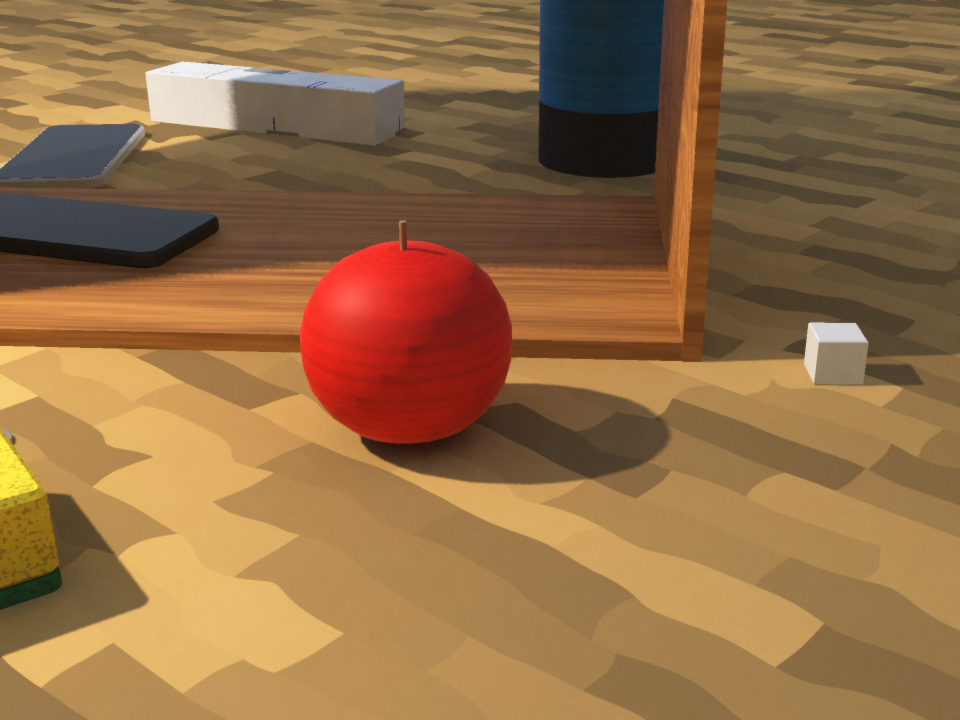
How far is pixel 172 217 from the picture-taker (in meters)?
0.64

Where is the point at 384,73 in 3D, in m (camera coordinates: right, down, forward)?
(-0.084, -0.251, 1.076)

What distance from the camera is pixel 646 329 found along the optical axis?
522mm

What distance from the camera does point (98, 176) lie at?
2.466 ft

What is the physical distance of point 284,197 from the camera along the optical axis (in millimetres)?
704

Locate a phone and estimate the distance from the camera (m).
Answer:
[71, 156], 0.792 m

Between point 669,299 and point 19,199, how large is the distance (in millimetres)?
365

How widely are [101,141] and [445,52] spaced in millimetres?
430

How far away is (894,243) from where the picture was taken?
647 millimetres

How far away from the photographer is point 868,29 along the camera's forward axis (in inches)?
49.90

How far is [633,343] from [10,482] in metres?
0.26

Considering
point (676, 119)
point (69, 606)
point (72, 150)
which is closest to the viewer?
point (69, 606)

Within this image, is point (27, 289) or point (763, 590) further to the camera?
point (27, 289)

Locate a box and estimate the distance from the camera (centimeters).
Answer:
[278,102], 86.2 centimeters

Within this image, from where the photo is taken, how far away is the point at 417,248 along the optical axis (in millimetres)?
430

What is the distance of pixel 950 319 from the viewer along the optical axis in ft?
1.81

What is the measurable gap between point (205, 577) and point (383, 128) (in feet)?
1.74

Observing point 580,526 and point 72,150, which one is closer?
point 580,526

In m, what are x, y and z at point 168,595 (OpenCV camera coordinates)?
(-0.092, 0.069, 0.362)
